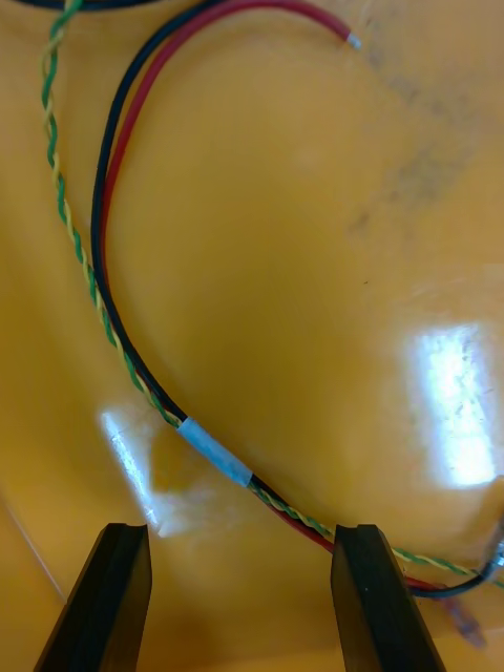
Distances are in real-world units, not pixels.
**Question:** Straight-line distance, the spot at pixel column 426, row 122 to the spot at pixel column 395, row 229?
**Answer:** 20 mm

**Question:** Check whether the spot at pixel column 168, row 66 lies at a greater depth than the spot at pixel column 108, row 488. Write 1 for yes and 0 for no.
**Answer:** 0

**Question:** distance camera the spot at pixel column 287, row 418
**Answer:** 102 mm

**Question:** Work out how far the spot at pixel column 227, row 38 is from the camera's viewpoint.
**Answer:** 75 mm

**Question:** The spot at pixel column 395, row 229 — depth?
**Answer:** 85 mm

